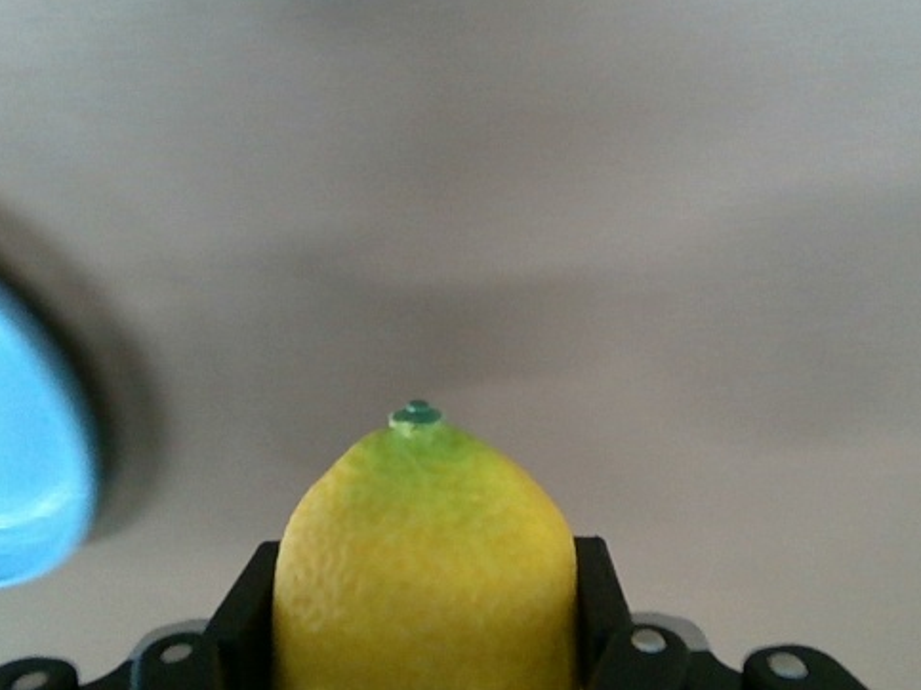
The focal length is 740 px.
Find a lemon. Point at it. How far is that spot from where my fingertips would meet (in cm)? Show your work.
Where the fingertips would meet: at (432, 567), depth: about 16.4 cm
Lemon: at (424, 582), depth: about 11.5 cm
Ahead = object depth - fingertip depth = 11.5 - 16.4 = -4.9 cm
Right of the fingertips: about 0.2 cm
Down from the fingertips: about -1.5 cm
Straight-line distance = sqrt(ahead^2 + right^2 + down^2) = sqrt((-4.9)^2 + 0.2^2 + (-1.5)^2) = 5.1 cm
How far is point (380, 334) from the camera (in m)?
0.275
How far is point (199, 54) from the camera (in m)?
0.235
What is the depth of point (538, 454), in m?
0.289
